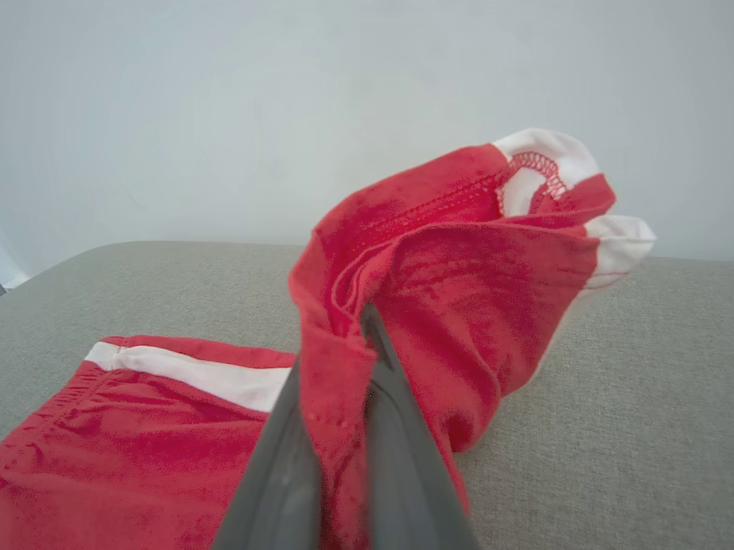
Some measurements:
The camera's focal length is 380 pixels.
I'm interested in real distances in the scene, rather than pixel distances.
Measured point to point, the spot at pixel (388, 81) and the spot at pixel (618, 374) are 388 millimetres apart.
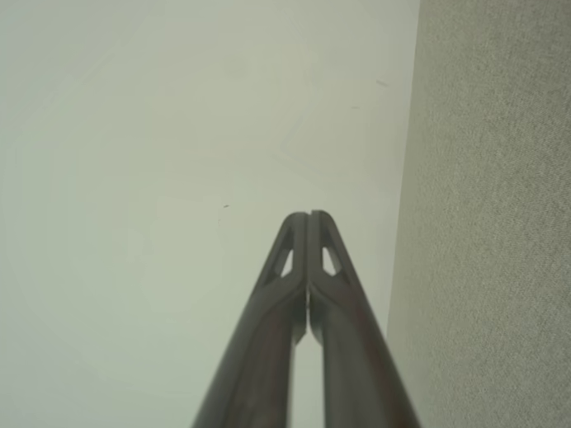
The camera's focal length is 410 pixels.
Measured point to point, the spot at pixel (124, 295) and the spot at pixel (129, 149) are 215 millimetres apart.
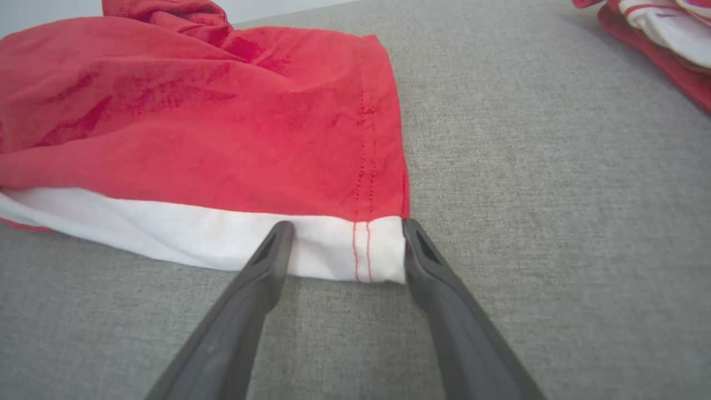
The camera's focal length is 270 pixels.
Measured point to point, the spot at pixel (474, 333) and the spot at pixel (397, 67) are 161 millimetres apart.
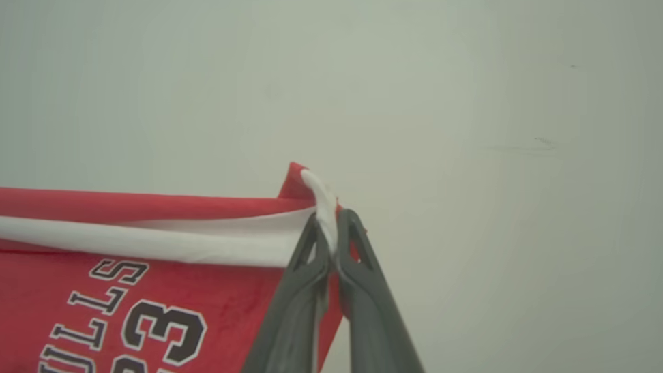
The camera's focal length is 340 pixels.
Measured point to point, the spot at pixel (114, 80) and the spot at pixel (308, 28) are 310 millimetres apart.
